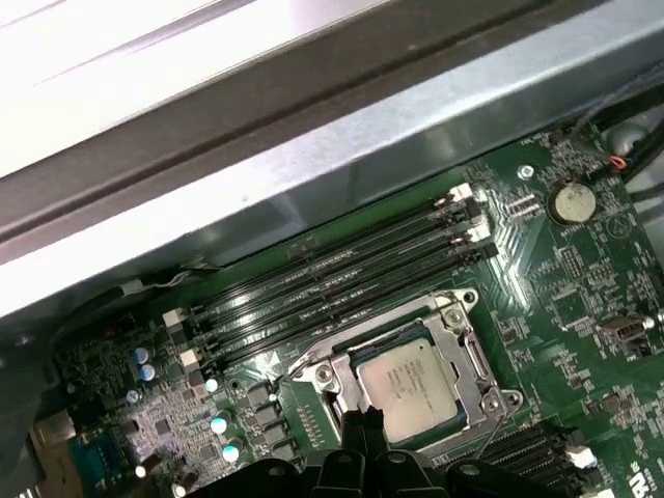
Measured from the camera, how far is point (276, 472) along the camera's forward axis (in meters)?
0.10

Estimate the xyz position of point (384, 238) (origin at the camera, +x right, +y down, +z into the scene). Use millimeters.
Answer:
(27, -9, 206)

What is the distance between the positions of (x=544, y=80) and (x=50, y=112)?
26.7cm

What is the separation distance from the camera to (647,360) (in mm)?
205

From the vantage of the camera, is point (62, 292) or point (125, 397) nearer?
point (62, 292)

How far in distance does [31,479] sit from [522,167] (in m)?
0.27

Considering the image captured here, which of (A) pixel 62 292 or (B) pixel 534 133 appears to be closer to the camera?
(A) pixel 62 292

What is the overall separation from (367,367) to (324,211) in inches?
3.16

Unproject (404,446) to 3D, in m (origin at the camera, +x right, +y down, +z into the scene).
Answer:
(0.036, 0.094, 0.201)

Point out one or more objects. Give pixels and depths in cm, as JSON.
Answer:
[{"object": "cpu", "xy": [408, 388], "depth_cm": 19.8}]

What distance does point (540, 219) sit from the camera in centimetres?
20.7

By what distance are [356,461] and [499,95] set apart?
9.4 cm

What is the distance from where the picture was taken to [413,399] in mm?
198

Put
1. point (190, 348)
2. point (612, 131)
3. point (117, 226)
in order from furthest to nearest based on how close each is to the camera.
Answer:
point (612, 131) > point (190, 348) > point (117, 226)

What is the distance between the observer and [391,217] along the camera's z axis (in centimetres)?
20.6

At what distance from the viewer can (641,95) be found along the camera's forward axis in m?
0.22

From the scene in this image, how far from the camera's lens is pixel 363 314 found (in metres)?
0.21

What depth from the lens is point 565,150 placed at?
0.682ft
